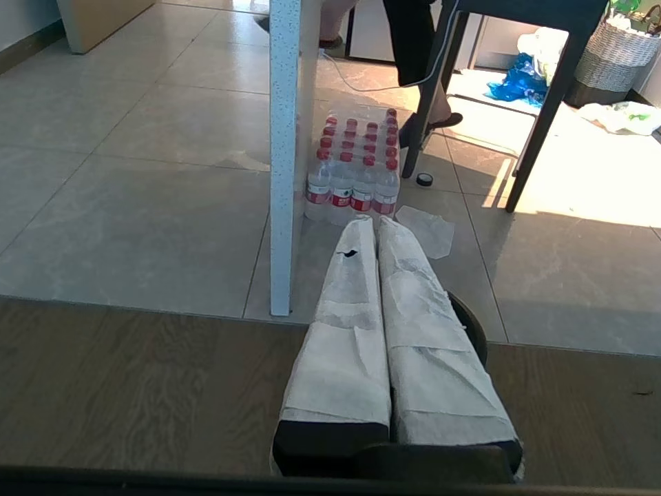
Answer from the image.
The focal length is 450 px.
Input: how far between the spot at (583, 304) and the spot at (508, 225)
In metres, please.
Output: 0.33 metres.
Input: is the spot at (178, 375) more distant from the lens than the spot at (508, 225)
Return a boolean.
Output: False
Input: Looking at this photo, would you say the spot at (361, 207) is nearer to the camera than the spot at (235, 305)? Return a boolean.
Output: False
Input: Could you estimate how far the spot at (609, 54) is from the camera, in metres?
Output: 1.95 metres.
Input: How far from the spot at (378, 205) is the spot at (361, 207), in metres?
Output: 0.05 metres.
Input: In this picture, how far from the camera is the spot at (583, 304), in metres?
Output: 1.14 metres.
